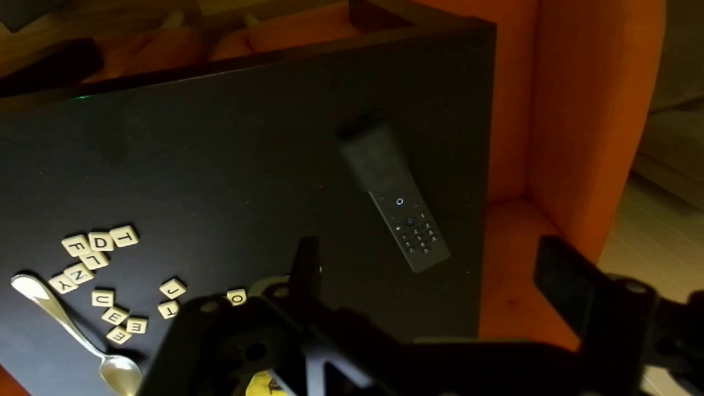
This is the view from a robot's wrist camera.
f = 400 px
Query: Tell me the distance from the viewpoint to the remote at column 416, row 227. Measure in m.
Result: It's roughly 0.410 metres from the lens.
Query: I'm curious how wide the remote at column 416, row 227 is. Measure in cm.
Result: Best guess: 4.4 centimetres.
